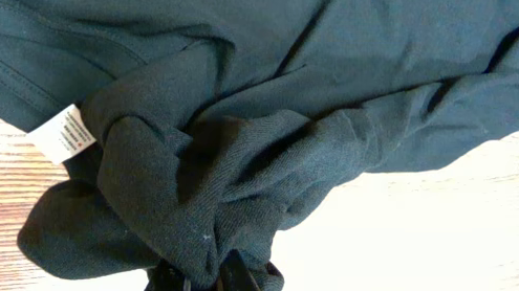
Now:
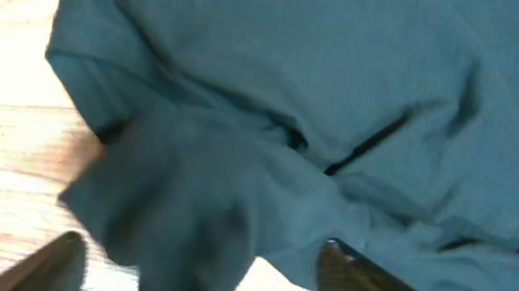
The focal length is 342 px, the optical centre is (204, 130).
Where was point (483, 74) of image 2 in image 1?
out of view
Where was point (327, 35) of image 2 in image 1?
out of view
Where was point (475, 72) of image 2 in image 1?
out of view
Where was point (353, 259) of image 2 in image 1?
on the gripper
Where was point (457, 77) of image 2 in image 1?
out of view
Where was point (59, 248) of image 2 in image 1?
on the gripper
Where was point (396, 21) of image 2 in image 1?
out of view
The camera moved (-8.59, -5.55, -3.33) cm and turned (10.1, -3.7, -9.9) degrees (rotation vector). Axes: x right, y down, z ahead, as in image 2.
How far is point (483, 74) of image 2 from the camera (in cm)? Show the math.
Same point in image 1: out of view, so can't triangulate
Estimated depth ≈ 28.9 cm
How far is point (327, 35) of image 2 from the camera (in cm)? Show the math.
Same point in image 1: out of view, so can't triangulate
Estimated depth ≈ 26.3 cm
